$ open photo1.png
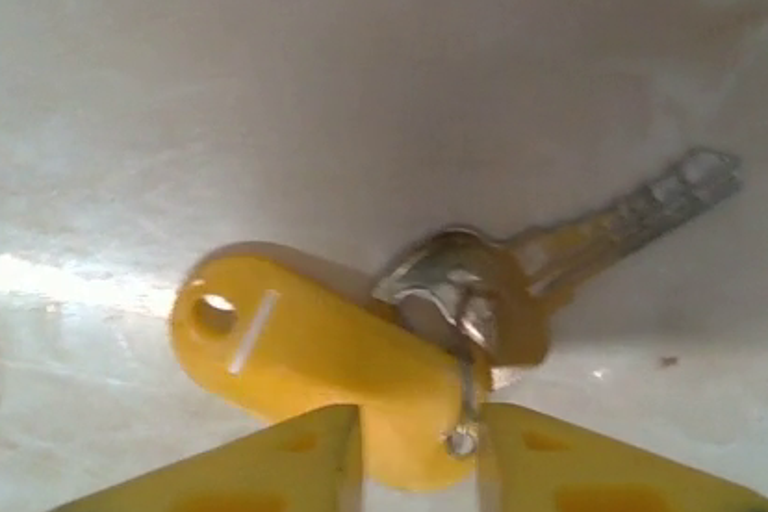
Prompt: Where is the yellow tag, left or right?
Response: Left.

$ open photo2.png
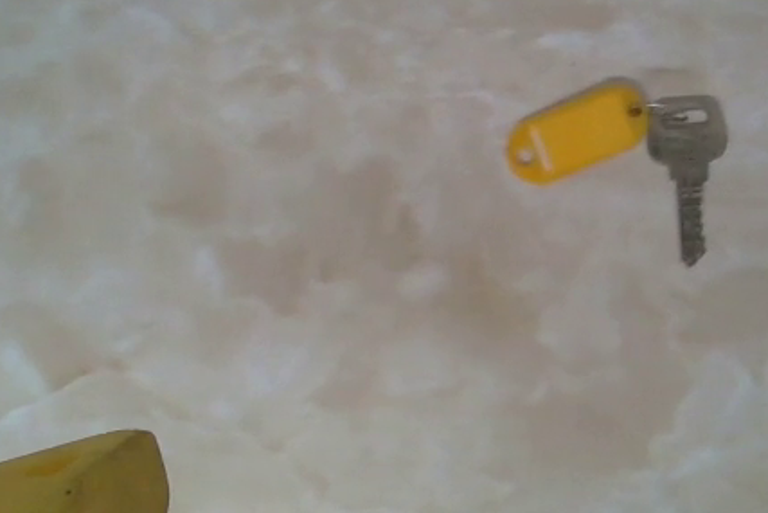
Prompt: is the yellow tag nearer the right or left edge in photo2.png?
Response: Right.

